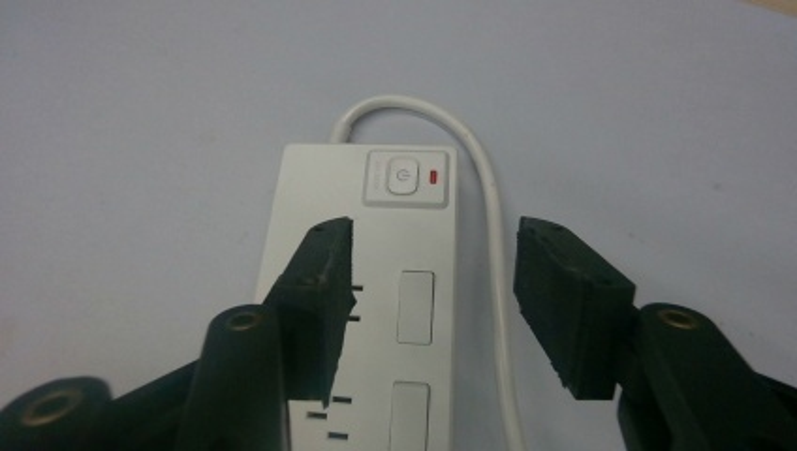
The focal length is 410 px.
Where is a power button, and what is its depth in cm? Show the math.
Location: (403, 166)
Edge pixels: (403, 156), (403, 194)
Apparent span = 194 - 156 = 38 px
True span ≈ 1.8 cm
Depth = focal length * true span / apparent span = 410 * 1.8 / 38 = 19.4 cm
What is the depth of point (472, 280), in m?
0.192
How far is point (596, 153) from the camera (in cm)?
20.8
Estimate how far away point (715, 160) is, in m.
0.200
